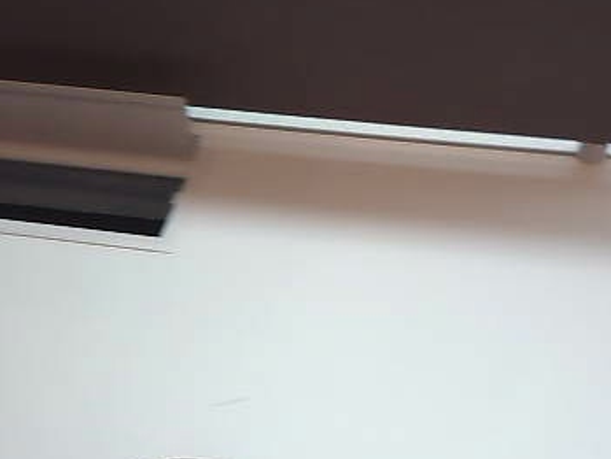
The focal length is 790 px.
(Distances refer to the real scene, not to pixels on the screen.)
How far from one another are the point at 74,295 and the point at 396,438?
0.251 m

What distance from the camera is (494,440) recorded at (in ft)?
1.524

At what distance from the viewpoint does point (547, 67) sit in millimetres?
585

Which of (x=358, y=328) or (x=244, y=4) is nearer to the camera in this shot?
(x=358, y=328)

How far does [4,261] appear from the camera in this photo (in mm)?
594

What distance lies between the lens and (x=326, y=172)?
651mm

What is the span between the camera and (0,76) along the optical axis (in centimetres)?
69.6

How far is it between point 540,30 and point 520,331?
21.2 cm

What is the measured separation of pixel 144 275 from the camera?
577 mm

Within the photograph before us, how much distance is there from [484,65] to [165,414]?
33.7cm

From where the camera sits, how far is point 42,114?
26.29 inches

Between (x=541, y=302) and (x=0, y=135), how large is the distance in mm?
462

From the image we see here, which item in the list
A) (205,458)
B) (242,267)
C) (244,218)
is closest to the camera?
(205,458)

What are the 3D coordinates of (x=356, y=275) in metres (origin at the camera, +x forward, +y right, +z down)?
(0.567, 0.036, 0.033)

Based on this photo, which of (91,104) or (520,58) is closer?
(520,58)

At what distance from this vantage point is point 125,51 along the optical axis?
0.651 metres

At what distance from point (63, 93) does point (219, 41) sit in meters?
0.132

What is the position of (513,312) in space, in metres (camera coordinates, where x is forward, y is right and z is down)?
(0.536, 0.143, 0.057)

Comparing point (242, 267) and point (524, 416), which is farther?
point (242, 267)

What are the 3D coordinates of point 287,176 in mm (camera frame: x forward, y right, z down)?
(650, -14, -43)

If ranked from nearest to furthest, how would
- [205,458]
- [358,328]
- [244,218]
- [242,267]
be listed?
1. [205,458]
2. [358,328]
3. [242,267]
4. [244,218]

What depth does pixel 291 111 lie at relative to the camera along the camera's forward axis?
661 mm

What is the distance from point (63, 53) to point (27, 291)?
0.677 ft
